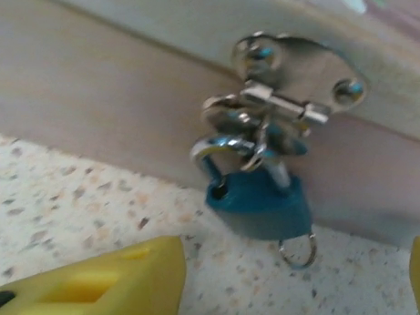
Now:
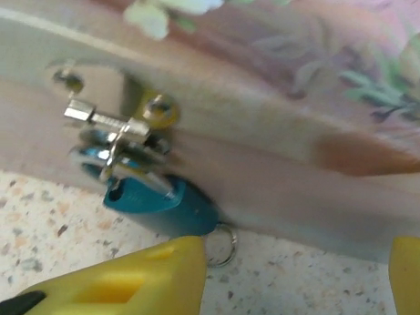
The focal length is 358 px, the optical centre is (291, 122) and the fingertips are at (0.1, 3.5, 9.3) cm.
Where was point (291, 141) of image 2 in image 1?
out of view
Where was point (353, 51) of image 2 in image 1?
out of view
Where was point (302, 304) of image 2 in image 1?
[381, 303]
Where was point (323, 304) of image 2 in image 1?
[402, 303]
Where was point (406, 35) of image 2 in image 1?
out of view
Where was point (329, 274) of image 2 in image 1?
[404, 272]
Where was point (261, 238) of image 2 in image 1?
[337, 234]
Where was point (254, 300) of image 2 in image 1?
[337, 299]
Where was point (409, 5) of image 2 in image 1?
out of view
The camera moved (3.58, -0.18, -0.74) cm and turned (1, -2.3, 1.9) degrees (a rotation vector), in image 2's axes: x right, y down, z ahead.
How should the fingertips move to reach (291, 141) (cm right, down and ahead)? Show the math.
Match in image 1: out of view, so can't triangulate
Depth by eye: about 7.4 cm
Right of the camera = (x - centre x) * depth / focal length = (291 - 291) * 7.4 / 358 = 0.0 cm
Down from the camera = (y - centre y) * depth / focal length = (141 - 122) * 7.4 / 358 = 0.4 cm
Offset = (right, down, depth) - fingertips = (0.0, 0.4, 7.4) - (0.1, 3.5, 9.3) = (-0.1, -3.1, -1.9) cm
Is that point where the fingertips would close? no
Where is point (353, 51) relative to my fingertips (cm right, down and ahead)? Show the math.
Match in image 1: out of view, so can't triangulate
Depth by eye: about 8.1 cm
Right of the camera = (x - centre x) * depth / focal length = (353 - 291) * 8.1 / 358 = 1.4 cm
Down from the camera = (y - centre y) * depth / focal length = (51 - 122) * 8.1 / 358 = -1.6 cm
Offset = (right, down, depth) - fingertips = (1.4, -1.6, 8.1) - (0.1, 3.5, 9.3) = (1.3, -5.1, -1.2) cm
Is that point where the fingertips would close? no
